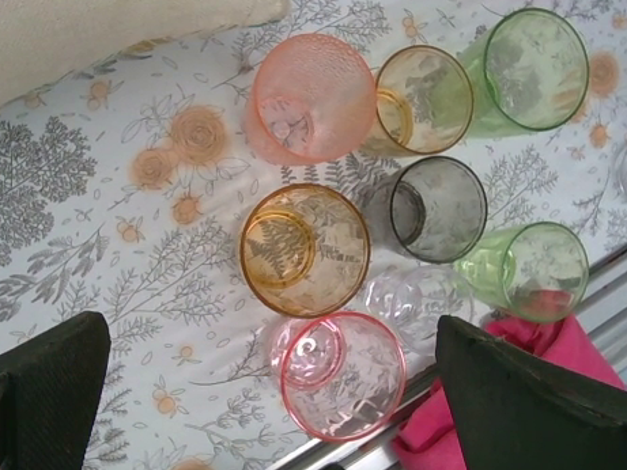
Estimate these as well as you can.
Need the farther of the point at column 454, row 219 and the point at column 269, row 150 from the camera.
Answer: The point at column 454, row 219.
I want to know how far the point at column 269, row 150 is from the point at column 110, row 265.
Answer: 14.5 centimeters.
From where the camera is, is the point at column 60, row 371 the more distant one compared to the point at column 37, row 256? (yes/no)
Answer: No.
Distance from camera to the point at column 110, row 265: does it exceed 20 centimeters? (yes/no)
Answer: Yes.
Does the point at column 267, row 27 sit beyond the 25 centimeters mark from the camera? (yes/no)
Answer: Yes.
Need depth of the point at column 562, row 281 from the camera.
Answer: 42.1 centimeters.
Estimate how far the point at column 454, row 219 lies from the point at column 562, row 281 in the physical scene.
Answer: 9.6 centimeters.
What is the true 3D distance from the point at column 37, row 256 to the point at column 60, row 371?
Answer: 29.3 centimeters.
